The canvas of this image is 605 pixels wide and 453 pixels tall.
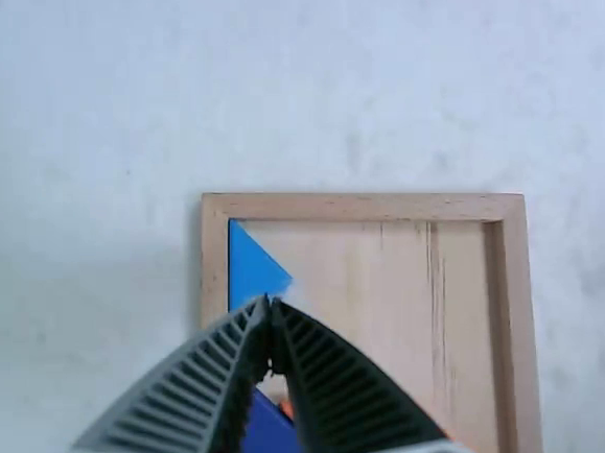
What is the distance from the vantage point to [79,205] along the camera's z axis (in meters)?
0.16

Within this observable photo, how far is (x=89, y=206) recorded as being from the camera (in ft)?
0.53

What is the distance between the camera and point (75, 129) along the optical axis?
16.3cm

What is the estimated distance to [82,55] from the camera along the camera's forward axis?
0.17 metres

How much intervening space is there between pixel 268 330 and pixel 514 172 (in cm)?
11.0

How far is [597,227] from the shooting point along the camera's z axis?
174 mm

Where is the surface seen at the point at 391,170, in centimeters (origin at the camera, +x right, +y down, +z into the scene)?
(3.2, -2.0, 17.0)

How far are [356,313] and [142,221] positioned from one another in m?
0.08

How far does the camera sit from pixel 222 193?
0.520 ft

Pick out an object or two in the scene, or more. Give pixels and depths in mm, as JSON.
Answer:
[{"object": "tray floor", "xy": [380, 292], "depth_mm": 164}, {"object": "light blue triangle", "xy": [252, 267], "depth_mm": 157}, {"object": "dark blue triangle", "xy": [273, 442], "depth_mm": 149}]

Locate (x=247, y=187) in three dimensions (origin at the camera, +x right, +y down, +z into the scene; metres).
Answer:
(-0.019, -0.014, 0.166)

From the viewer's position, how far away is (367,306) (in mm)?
163

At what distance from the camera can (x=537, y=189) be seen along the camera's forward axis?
0.17 metres

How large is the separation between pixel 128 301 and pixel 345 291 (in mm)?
74

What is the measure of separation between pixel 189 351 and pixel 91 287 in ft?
0.24
